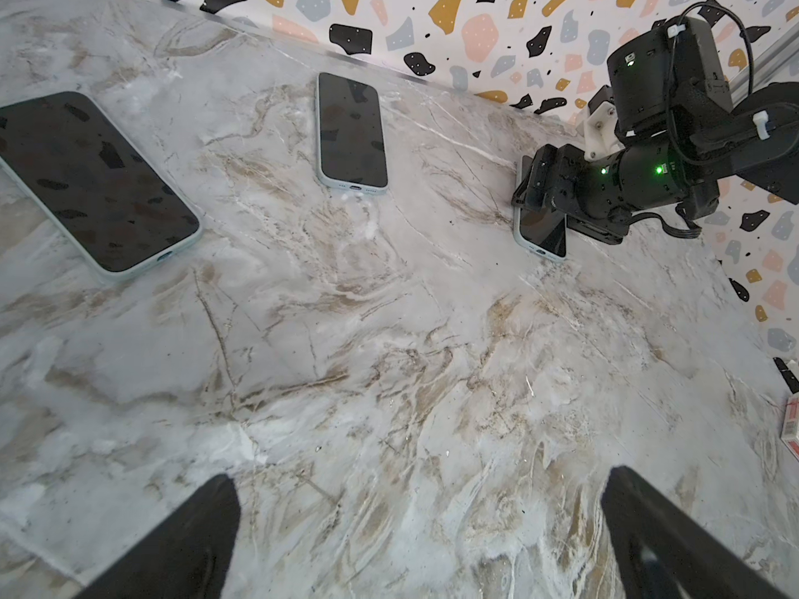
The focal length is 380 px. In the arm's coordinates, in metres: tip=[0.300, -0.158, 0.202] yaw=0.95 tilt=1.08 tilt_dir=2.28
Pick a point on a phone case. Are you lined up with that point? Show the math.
Phone case: at (112, 276)
Where the gripper would land if it went straight down: (295, 525)
Error right in the picture ~ -0.144 m
Error up in the picture ~ 0.136 m
Picture right, in the arm's axes = (cos(yaw), sin(yaw)) = (cos(0.95), sin(0.95)) = (0.582, 0.813)
Picture up, in the arm's axes = (-sin(yaw), cos(yaw)) = (-0.813, 0.582)
Move = error right * picture right + error up * picture up = -0.144 * (0.582, 0.813) + 0.136 * (-0.813, 0.582) = (-0.194, -0.038) m
New position = tip + move = (0.300, -0.158) + (-0.194, -0.038) = (0.106, -0.196) m
Length of the move = sqrt((-0.194)**2 + (-0.038)**2) = 0.198 m
Lined up (within 0.02 m)? 0.198 >= 0.02, so no
